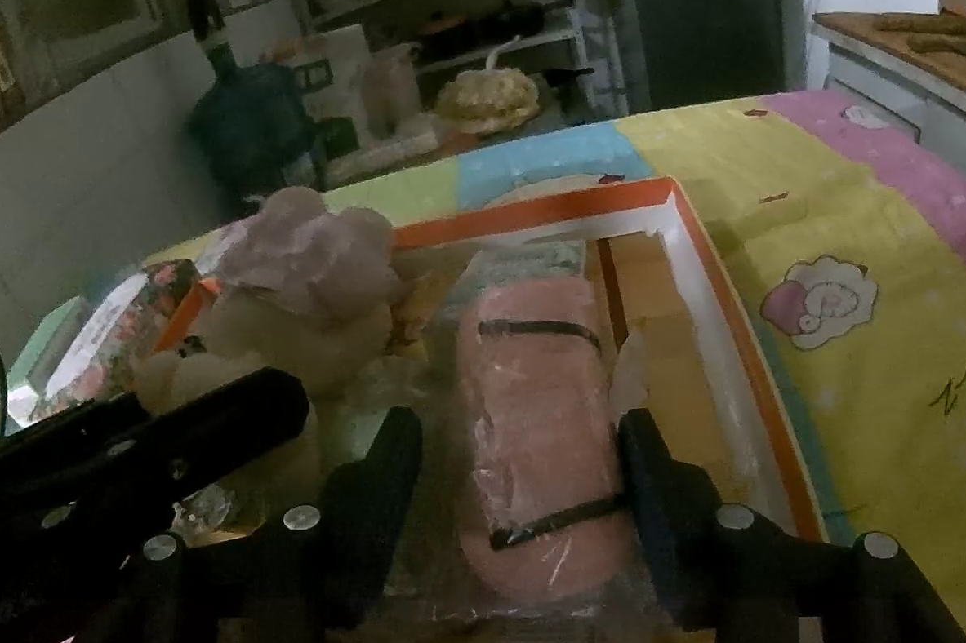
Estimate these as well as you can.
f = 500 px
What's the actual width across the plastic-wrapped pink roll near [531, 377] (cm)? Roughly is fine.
3 cm.
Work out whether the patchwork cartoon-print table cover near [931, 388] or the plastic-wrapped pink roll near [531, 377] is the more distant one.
The patchwork cartoon-print table cover.
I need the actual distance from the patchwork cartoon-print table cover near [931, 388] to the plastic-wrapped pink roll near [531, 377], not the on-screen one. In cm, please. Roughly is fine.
16 cm.
